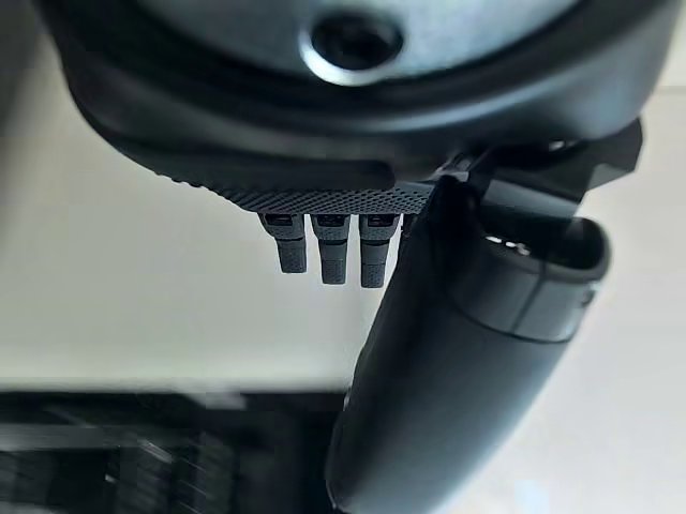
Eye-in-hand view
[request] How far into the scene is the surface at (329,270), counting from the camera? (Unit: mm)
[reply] 186
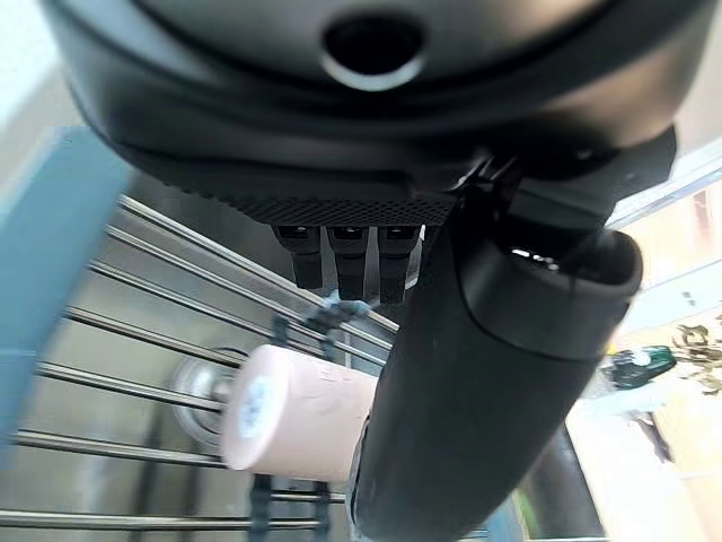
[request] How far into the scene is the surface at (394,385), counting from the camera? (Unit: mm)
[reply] 78
